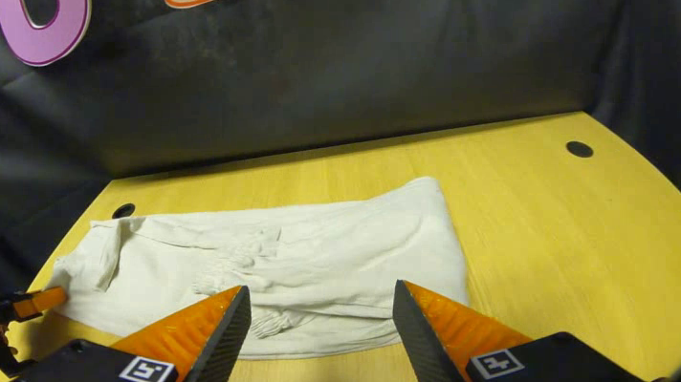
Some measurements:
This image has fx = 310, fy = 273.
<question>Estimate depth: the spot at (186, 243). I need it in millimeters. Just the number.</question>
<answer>365</answer>
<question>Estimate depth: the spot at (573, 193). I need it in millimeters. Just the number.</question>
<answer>348</answer>
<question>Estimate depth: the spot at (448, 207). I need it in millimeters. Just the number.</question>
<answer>369</answer>
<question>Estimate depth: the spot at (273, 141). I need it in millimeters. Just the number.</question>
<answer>471</answer>
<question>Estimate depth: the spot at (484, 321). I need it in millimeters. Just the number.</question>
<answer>108</answer>
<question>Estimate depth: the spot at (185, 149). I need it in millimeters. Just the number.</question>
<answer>457</answer>
